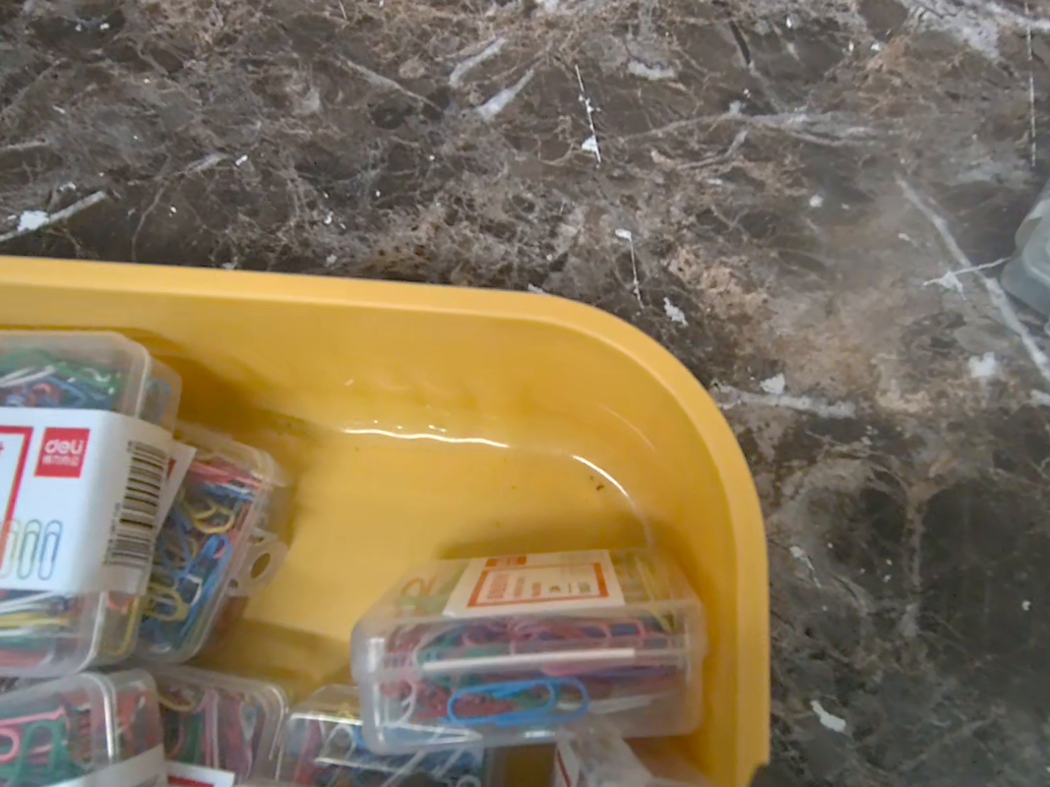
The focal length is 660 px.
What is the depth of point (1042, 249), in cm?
18.2
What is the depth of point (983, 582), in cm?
18.2
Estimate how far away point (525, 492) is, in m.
0.19
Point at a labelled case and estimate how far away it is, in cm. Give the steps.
Pixel: (503, 647)
Opposite edges: (352, 660), (706, 637)
Size in the image = sqrt((706 - 352)^2 + (660 - 637)^2) = 355 px
True size ≈ 7.0 cm
Distance = focal length * true size / size in the image = 660 * 7.0 / 355 = 13.0 cm
